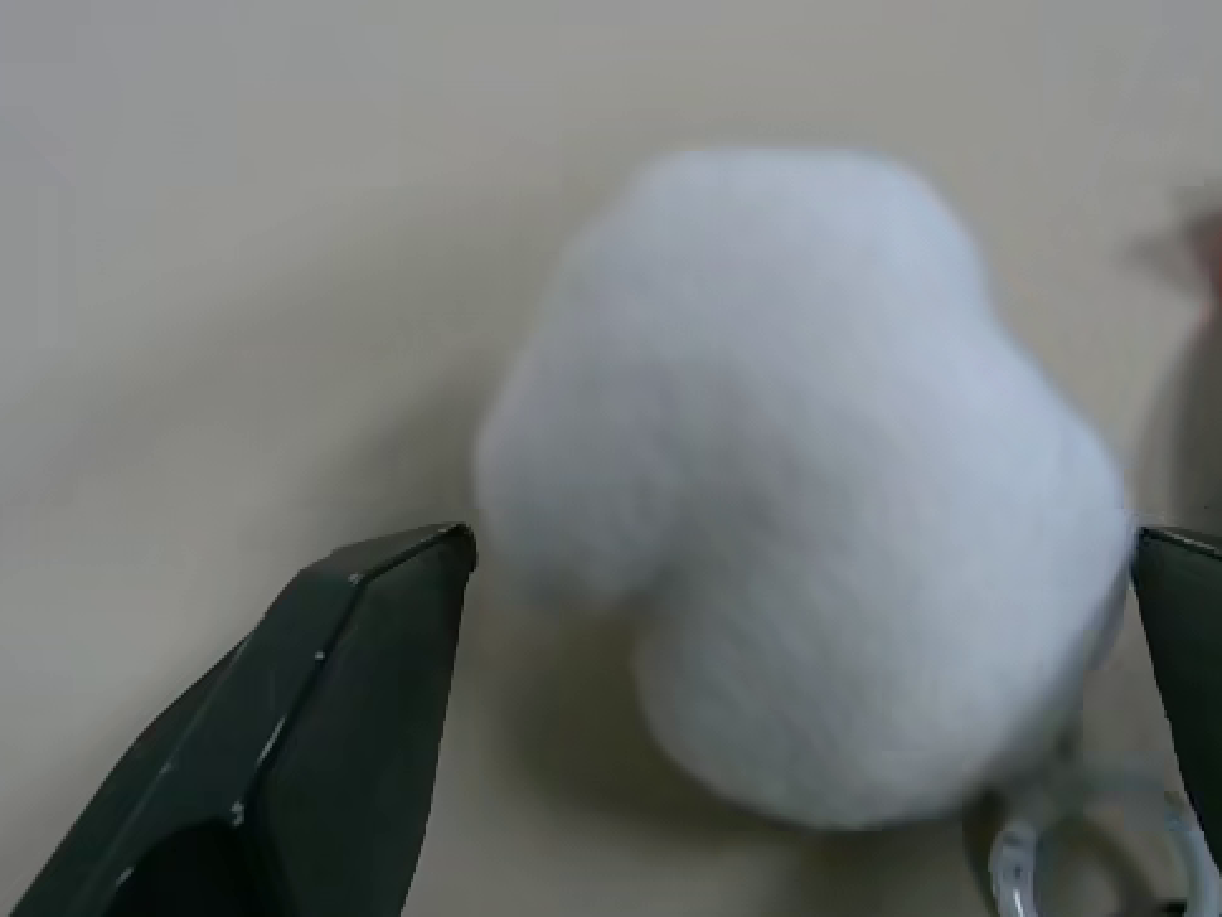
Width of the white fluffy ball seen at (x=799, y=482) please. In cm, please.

Probably around 4.4 centimeters.

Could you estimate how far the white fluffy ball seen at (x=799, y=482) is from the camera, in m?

It's roughly 0.078 meters from the lens.

